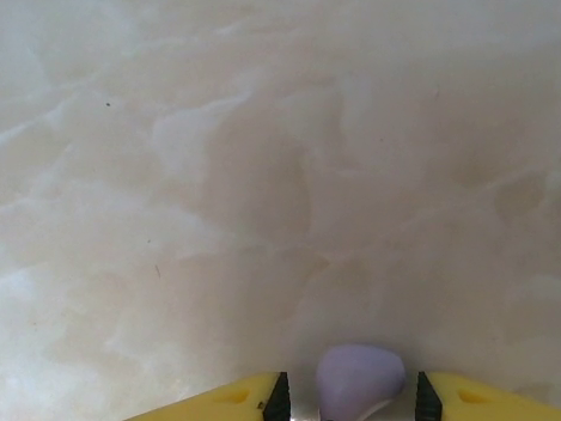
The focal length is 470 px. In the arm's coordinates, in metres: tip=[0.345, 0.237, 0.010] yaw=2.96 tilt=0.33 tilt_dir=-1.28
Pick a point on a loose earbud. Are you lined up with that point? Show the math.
Loose earbud: at (358, 380)
Going straight down, the gripper lands at: (355, 395)
Error right in the picture ≈ 0.001 m
Error up in the picture ≈ 0.005 m
Picture right, in the arm's axes = (cos(yaw), sin(yaw)) = (cos(2.96), sin(2.96)) = (-0.984, 0.181)
Picture up, in the arm's axes = (-sin(yaw), cos(yaw)) = (-0.181, -0.984)
Move = error right × picture right + error up × picture up = 0.001 × (-0.984, 0.181) + 0.005 × (-0.181, -0.984) = (-0.002, -0.005) m
Goal = tip + move = (0.345, 0.237) + (-0.002, -0.005) = (0.343, 0.232) m
Distance to move = √((-0.002)² + (-0.005)²) = 0.005 m
Lined up (within 0.02 m)? 0.005 < 0.02, so yes
